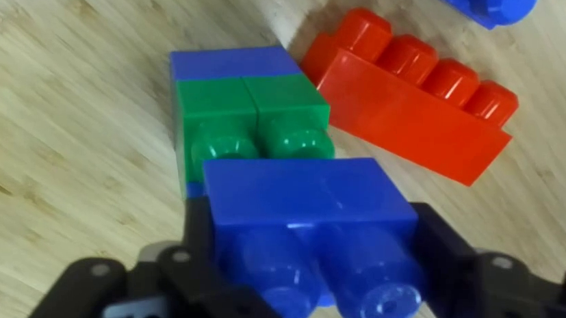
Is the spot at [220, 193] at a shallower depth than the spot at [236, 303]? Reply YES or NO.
NO
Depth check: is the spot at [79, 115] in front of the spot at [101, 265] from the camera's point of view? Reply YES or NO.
NO
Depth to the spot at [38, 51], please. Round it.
~10 inches
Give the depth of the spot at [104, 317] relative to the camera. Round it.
~4 inches
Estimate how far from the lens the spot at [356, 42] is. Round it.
~10 inches
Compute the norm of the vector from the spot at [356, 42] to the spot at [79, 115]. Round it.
~6 inches
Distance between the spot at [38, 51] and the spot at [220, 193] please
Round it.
~6 inches
